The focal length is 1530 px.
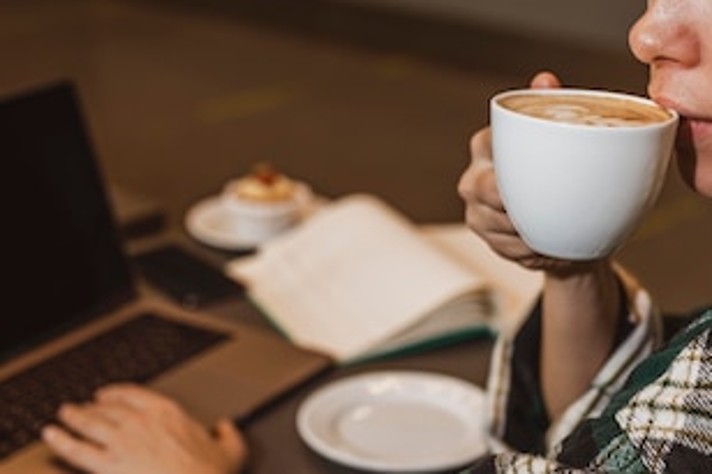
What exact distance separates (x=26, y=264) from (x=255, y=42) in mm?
3863

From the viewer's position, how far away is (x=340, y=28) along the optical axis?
5075mm

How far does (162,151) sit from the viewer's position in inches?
153

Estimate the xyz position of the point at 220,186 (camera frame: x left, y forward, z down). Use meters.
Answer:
(0.32, 3.62, -0.12)

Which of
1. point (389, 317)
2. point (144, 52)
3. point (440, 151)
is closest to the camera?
point (389, 317)

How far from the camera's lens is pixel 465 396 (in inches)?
47.1

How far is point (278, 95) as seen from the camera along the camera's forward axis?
4.43 m

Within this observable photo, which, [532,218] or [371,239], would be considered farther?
[371,239]

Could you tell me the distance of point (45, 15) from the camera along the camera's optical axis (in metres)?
5.43

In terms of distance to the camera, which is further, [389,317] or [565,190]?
[389,317]

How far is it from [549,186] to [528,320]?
31 centimetres

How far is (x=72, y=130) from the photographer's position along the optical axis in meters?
1.36

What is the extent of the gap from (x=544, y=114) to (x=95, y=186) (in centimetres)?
62

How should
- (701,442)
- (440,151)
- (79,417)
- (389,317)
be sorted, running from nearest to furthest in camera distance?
(701,442) < (79,417) < (389,317) < (440,151)

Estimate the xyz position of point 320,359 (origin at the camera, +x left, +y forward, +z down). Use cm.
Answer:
(3, 126, 10)

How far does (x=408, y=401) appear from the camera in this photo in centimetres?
121

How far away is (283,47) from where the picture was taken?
504cm

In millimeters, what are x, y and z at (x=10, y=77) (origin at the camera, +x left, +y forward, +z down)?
(1030, 4548, -476)

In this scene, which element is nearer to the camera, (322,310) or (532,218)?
(532,218)

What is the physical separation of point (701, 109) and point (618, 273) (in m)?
0.31

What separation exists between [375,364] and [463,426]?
0.43 ft

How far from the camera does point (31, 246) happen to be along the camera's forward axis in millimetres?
1301

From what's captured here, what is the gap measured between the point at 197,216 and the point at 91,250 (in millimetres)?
273
